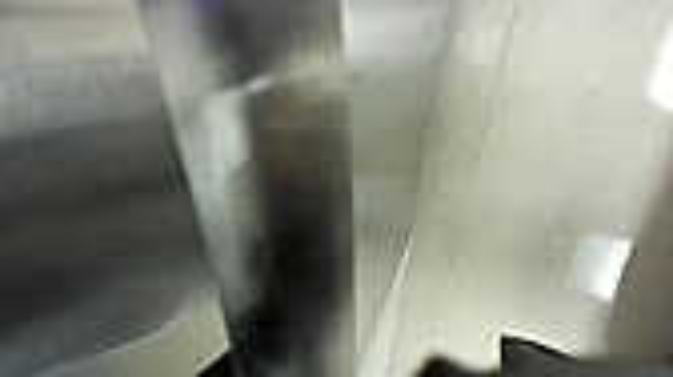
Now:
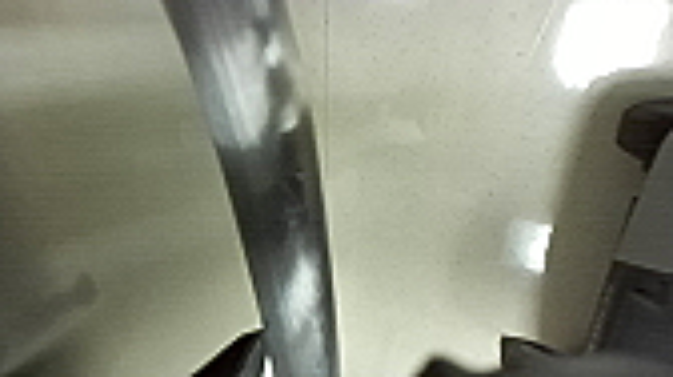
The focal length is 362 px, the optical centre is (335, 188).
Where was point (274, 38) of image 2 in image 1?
moved
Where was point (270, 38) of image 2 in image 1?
moved
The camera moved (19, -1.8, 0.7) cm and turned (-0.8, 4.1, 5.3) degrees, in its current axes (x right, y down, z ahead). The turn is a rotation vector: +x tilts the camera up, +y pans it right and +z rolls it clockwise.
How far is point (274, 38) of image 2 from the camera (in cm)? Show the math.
In image 1: it moved, so can't triangulate
Depth by eye ≈ 16.3 cm
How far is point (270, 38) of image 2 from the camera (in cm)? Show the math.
In image 1: it moved, so can't triangulate
Depth by eye ≈ 16.0 cm
